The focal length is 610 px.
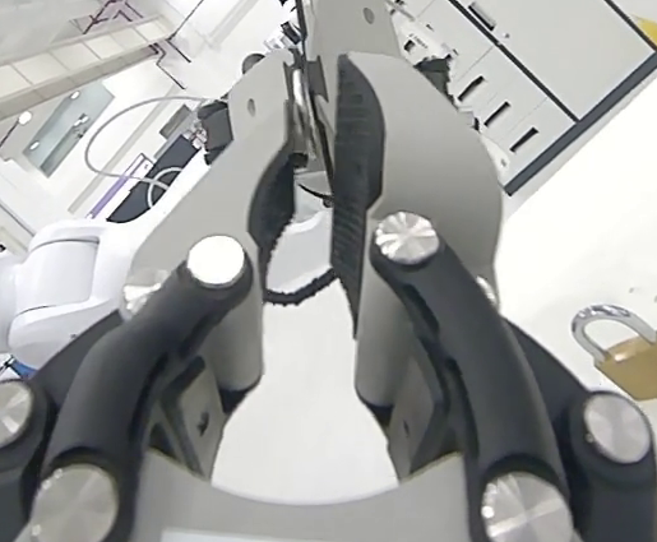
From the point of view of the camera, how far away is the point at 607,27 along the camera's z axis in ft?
6.136

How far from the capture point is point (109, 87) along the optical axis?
5806 mm

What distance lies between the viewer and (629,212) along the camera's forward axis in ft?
1.528

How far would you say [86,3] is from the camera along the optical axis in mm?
5727

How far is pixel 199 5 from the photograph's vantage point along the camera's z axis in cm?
529.0
